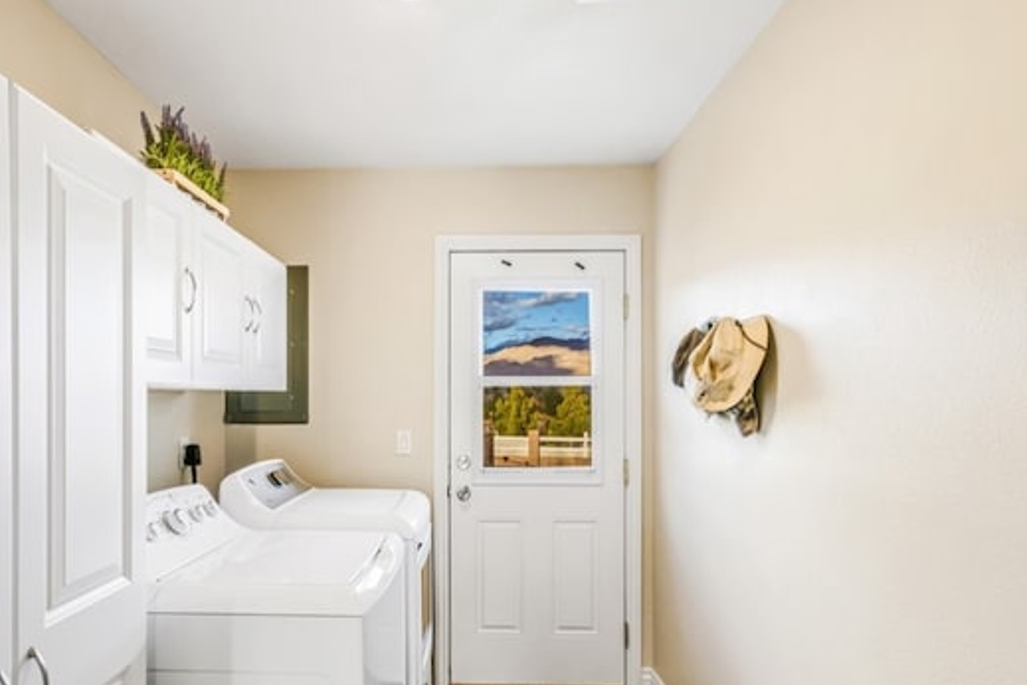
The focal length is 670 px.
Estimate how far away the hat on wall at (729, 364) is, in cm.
203.3
